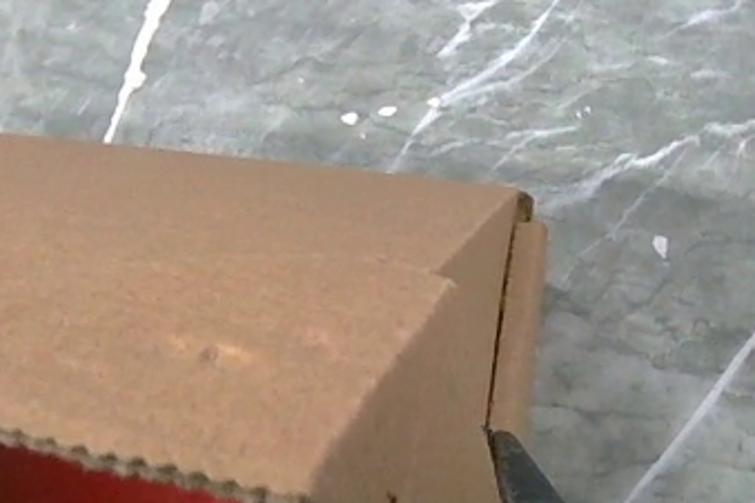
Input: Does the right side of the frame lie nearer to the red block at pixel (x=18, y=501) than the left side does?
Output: no
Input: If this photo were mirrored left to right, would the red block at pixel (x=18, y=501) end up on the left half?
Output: no
